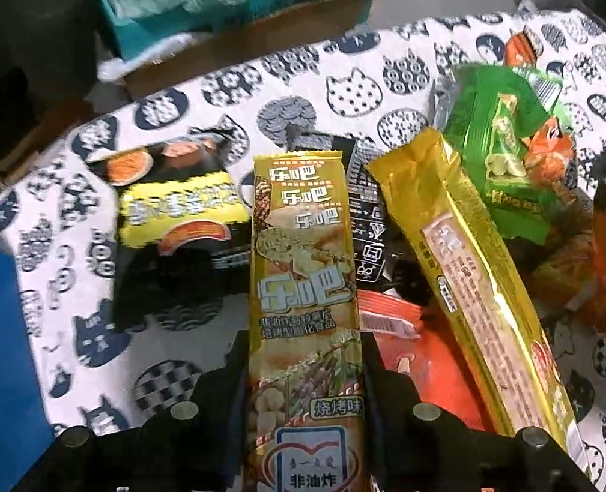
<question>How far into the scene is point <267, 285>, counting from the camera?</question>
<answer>I'd estimate 115 mm.</answer>
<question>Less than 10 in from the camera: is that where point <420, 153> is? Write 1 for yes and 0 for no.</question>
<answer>1</answer>
